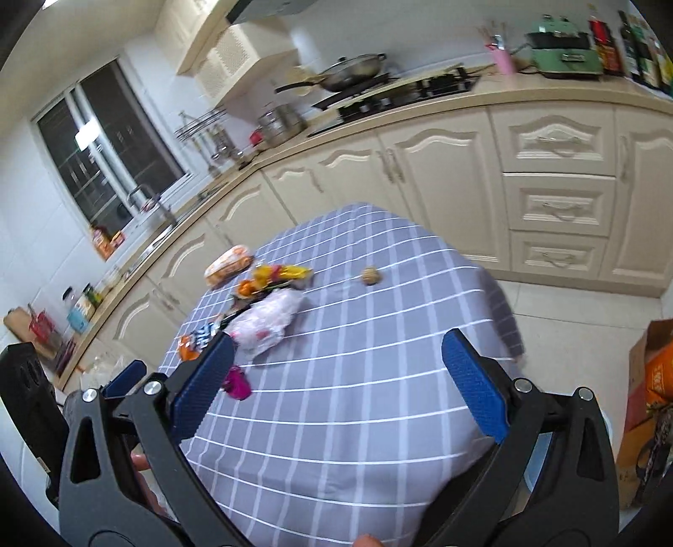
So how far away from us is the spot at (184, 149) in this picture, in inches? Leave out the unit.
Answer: 60.9
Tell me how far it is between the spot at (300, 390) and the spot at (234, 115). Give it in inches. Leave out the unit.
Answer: 84.1
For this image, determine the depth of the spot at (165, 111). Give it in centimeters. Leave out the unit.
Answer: 136.1
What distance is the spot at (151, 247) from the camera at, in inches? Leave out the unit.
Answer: 49.6
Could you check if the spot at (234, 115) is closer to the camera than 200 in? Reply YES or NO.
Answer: YES
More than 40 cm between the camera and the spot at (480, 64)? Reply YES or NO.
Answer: YES
